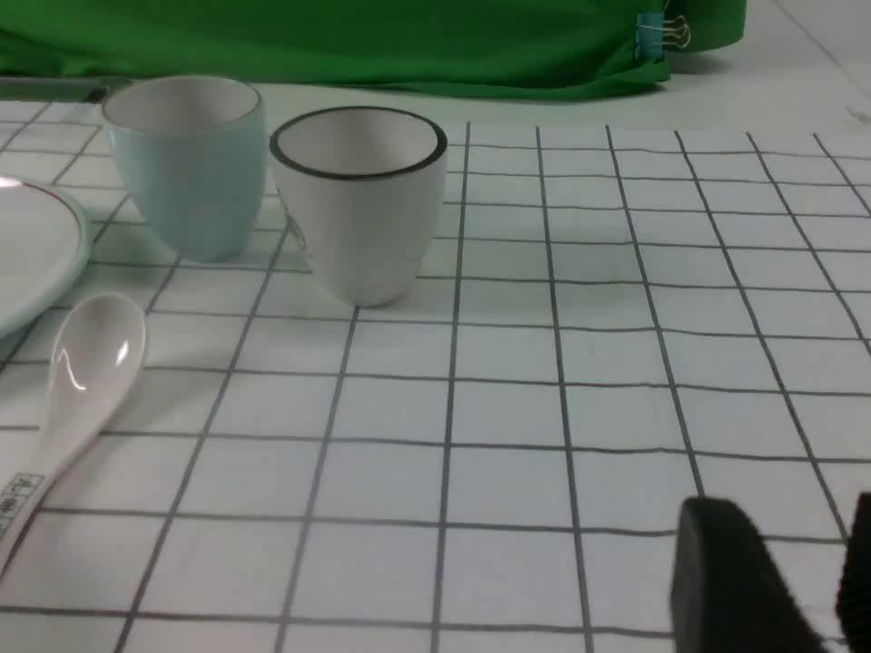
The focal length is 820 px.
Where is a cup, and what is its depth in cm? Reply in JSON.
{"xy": [194, 198], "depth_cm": 38.5}
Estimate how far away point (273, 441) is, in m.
0.324
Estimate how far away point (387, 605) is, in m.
0.267
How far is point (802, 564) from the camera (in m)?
0.285
